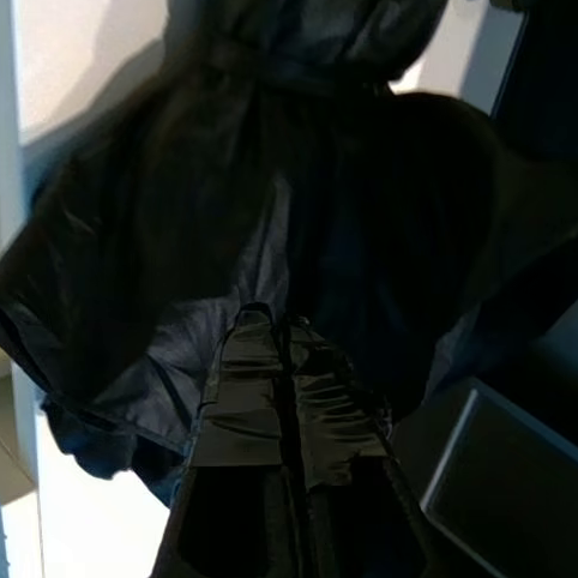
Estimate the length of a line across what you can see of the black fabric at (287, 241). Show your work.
True size ≈ 13.8 cm
Endpoints: (156, 82), (420, 402)
Size in the image = √((420 - 156)² + (402 - 82)²) = 415 px
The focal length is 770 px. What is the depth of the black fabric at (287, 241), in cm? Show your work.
Distance from the camera = focal length · true size / size in the image = 770 · 13.8 / 415 = 25.6 cm
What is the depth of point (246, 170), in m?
0.24
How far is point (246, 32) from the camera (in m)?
0.24
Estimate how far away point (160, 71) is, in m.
0.26
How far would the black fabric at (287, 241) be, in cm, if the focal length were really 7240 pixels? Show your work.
Distance from the camera = focal length · true size / size in the image = 7240 · 13.8 / 415 = 240.8 cm
